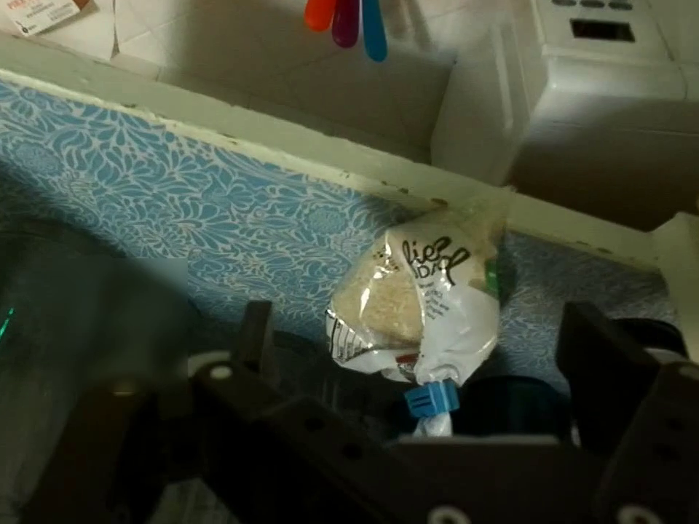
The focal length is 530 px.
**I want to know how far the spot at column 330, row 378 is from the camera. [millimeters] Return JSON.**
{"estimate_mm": 427}

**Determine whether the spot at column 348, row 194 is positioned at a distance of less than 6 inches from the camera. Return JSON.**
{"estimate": false}

